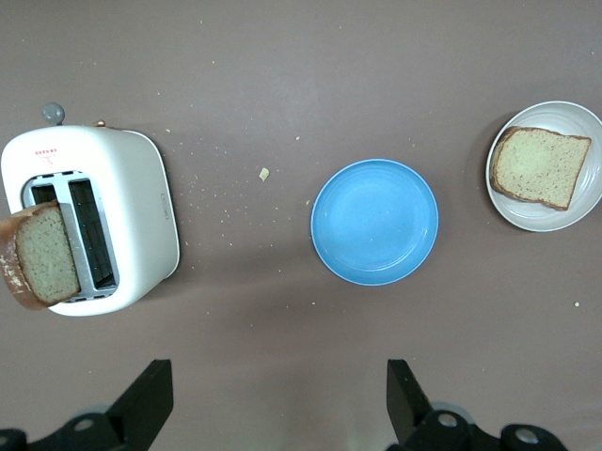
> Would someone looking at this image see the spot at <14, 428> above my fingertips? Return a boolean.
false
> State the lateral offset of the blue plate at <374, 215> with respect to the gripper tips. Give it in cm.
right: 12.1cm
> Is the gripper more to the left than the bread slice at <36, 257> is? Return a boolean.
false
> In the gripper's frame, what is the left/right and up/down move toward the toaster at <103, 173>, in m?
left: 0.213m and up: 0.103m
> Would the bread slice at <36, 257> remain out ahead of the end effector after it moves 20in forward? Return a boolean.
false
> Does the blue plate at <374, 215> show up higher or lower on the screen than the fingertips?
higher
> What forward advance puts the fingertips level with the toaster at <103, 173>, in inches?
9.8in
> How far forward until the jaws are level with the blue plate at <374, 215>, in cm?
41.9cm
